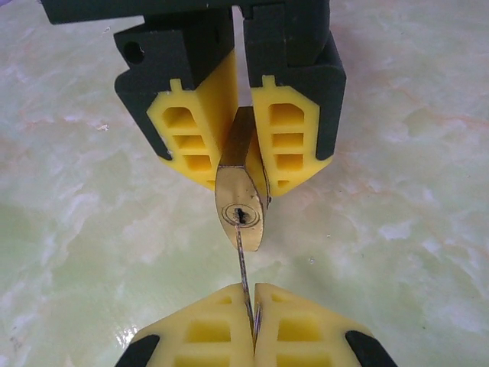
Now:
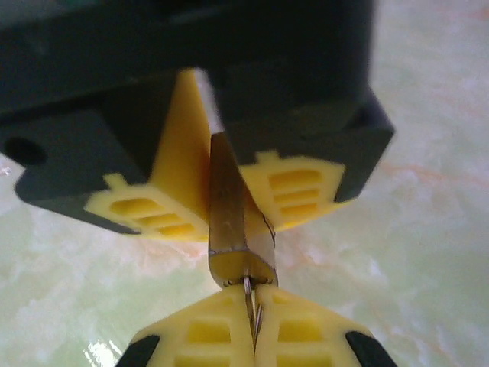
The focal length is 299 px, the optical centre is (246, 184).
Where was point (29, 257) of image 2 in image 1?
[129, 189]
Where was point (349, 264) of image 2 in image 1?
[405, 192]
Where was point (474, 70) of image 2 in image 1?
out of view
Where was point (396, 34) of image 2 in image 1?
[445, 10]
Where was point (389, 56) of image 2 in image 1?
[437, 28]
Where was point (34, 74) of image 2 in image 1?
out of view
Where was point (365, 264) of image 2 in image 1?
[419, 191]
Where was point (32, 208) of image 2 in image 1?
[128, 154]
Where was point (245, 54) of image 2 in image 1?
moved
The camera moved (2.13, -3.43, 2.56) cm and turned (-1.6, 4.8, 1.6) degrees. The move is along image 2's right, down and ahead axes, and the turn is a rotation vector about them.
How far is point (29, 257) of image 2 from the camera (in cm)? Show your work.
Same point in image 1: (129, 189)
Lens distortion: small
With the camera's turn undone = (129, 189) rotated by (1.6, -4.8, -1.6) degrees = (99, 184)
Shift in y = 184 − 257 = -73 px
Pixels from centre = 184 − 184 = 0 px
Depth = (focal length × move down − pixels from centre × move ahead) / shift = (299 × (-3.43) − 0 × 2.56) / (-73) = (-1025.57 − 0) / (-73) = -1025.57 / (-73) = 14.0 cm
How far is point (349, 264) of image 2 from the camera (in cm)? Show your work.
Same point in image 1: (405, 192)
Lens distortion: small
With the camera's turn undone = (405, 192) rotated by (1.6, -4.8, -1.6) degrees = (374, 180)
Shift in y = 180 − 264 = -84 px
Pixels from centre = 180 − 184 = -4 px
Depth = (focal length × move down − pixels from centre × move ahead) / shift = (299 × (-3.43) − (-4) × 2.56) / (-84) = (-1025.57 − (-10.24)) / (-84) = -1015.33 / (-84) = 12.1 cm
